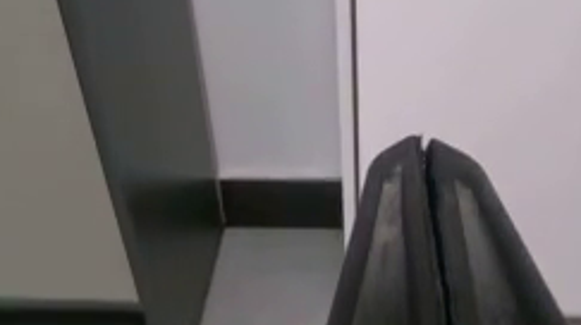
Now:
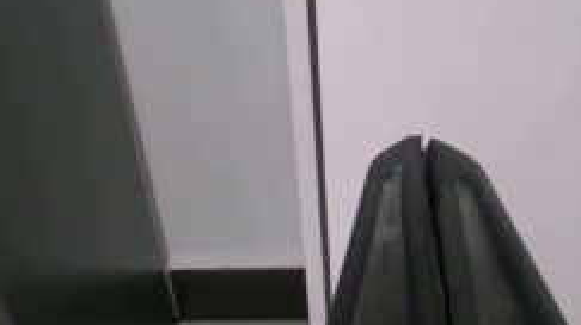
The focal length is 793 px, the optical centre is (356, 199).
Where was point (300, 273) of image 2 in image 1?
[337, 186]
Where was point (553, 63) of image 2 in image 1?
out of view
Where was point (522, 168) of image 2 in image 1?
[503, 35]
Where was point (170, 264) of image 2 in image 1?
[221, 174]
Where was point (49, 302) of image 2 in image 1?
[142, 160]
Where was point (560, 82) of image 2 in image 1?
out of view
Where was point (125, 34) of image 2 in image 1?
out of view
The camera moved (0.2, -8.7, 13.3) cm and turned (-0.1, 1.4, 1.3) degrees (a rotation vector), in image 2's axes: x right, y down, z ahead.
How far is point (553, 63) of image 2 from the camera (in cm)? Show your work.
Same point in image 1: out of view, so can't triangulate
Depth ≈ 30.7 cm
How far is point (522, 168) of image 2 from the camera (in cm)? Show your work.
Same point in image 1: (503, 35)
Lens distortion: small
Corrected for the turn = (503, 35) rotated by (0.1, -1.4, -1.3) degrees = (479, 31)
Disparity in y = 31 - 168 = -137 px
Pixels from centre = 31 - 199 = -168 px
Depth = (focal length × move down - pixels from centre × move ahead) / disparity = (793 × (-8.7) - (-168) × 13.3) / (-137) = (-6899.1 - (-2234.4)) / (-137) = -4664.7 / (-137) = 34.0 cm
